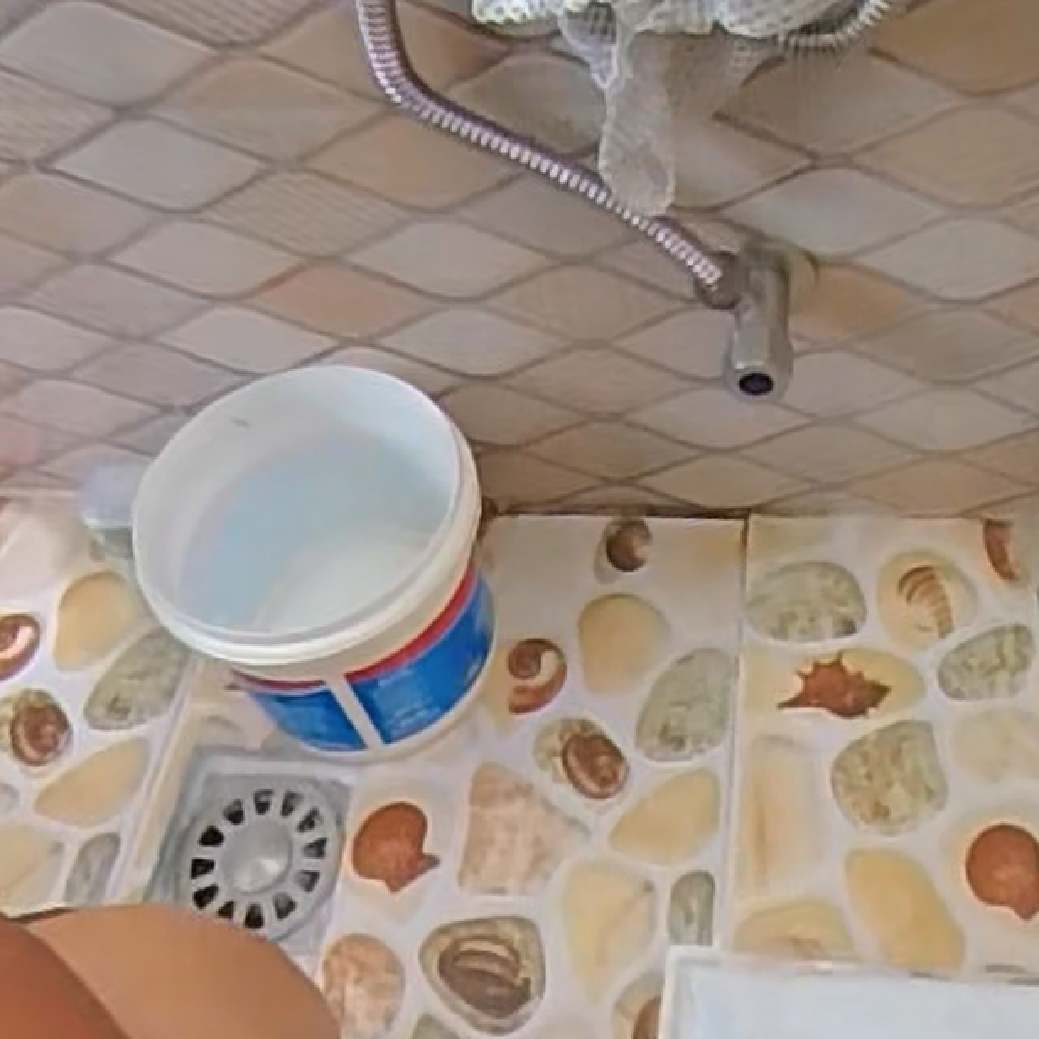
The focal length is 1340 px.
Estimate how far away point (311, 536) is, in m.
0.602
